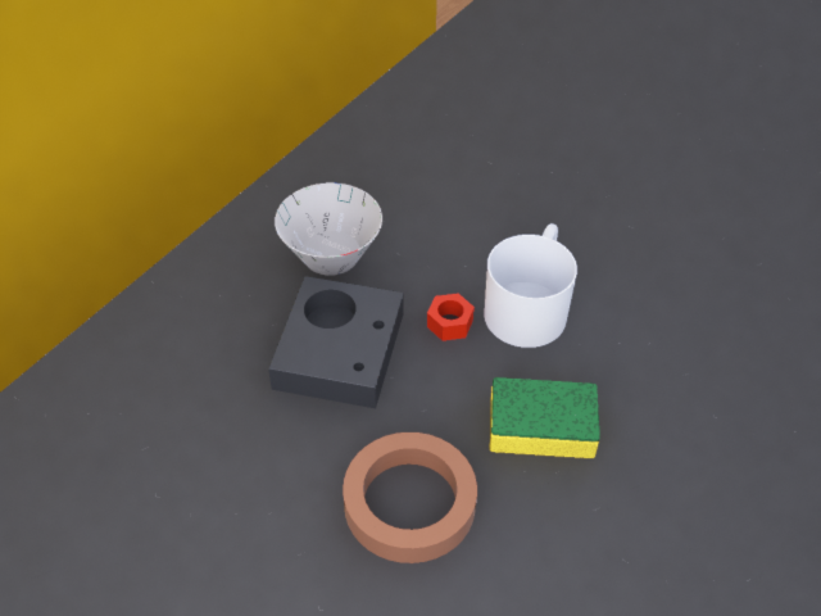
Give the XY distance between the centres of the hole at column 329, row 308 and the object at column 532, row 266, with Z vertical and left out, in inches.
7
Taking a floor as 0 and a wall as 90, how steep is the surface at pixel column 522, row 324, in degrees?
89
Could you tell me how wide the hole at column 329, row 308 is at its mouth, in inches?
2
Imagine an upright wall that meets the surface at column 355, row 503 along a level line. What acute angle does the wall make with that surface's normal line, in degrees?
0
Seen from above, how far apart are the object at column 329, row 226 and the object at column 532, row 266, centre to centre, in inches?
8
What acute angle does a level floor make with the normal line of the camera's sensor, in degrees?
49
